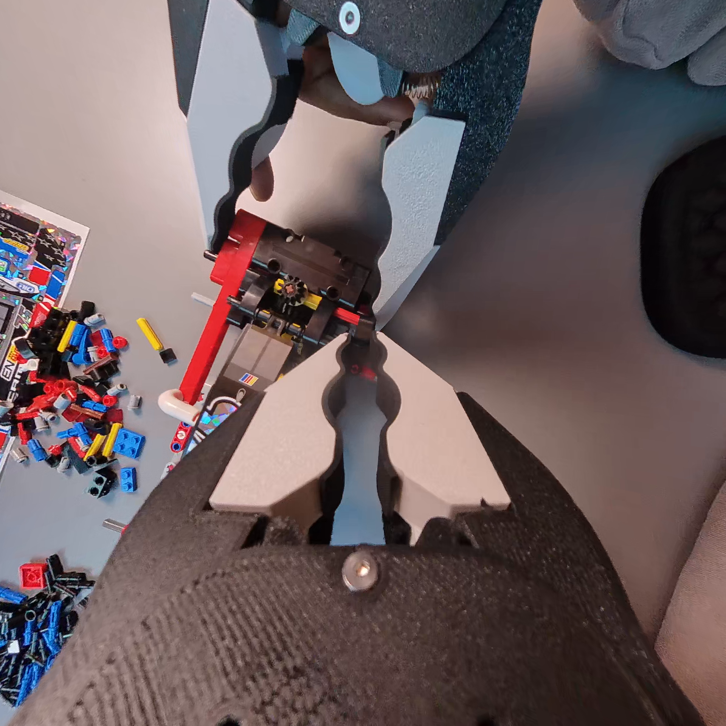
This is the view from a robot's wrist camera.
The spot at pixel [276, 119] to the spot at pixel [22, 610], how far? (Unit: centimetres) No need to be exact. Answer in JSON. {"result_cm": 34}
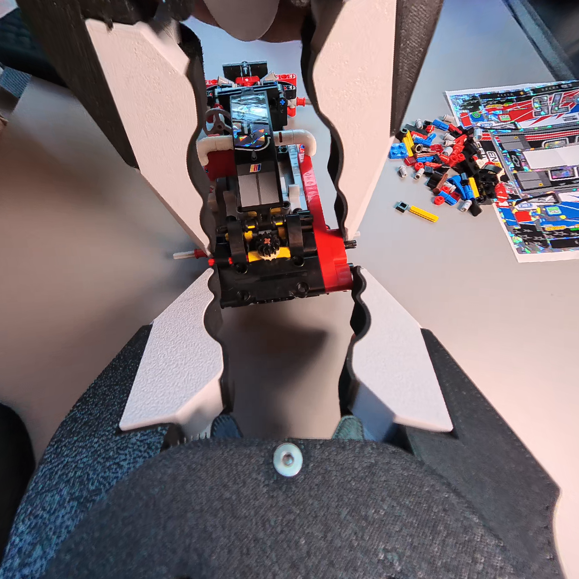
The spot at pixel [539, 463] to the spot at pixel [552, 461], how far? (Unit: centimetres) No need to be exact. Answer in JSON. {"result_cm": 2}
